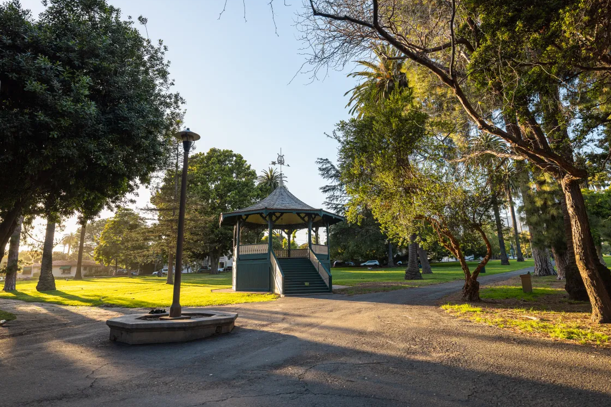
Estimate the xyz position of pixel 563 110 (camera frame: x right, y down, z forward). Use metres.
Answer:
(6.29, -2.26, 8.41)

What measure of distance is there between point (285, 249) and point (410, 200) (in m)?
14.2

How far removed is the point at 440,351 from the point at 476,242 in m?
8.29

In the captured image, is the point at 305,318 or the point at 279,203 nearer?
the point at 305,318

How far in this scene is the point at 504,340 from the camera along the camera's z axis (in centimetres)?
653

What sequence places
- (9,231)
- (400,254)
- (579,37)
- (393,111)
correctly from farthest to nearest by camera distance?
(400,254), (393,111), (9,231), (579,37)

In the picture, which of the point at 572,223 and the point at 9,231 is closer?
the point at 572,223

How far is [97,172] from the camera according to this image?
979 centimetres

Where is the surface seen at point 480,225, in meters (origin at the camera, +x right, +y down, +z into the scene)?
(6.29, 0.79, 12.38)

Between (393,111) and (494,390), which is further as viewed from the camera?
(393,111)

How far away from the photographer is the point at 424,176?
12345 mm

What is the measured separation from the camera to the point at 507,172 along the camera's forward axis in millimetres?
11185

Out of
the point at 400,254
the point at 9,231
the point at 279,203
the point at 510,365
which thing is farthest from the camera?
the point at 400,254

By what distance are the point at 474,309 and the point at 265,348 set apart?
702 centimetres

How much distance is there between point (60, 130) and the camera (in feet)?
26.9

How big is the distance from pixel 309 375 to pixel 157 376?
218 cm

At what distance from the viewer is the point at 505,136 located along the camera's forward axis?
311 inches

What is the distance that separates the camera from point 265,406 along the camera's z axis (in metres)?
3.75

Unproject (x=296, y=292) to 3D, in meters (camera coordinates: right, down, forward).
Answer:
(-0.46, 4.64, 17.95)

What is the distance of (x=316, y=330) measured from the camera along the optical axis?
26.7ft

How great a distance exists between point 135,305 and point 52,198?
5.46 metres

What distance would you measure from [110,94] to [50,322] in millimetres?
7102

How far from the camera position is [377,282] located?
24569 millimetres
